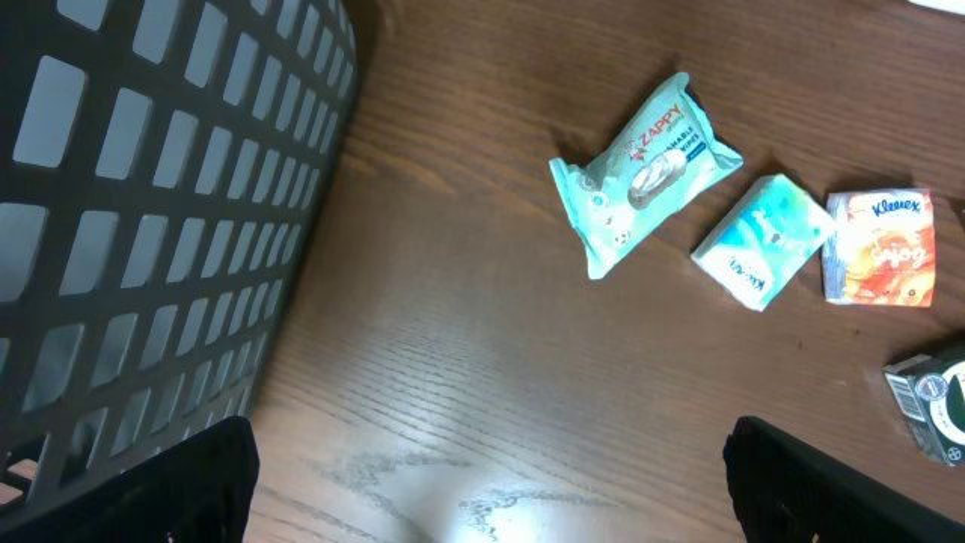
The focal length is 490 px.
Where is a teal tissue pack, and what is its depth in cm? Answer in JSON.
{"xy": [665, 160], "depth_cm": 29.7}
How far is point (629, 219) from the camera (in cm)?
30.4
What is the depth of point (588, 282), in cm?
34.1
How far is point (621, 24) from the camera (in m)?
0.333
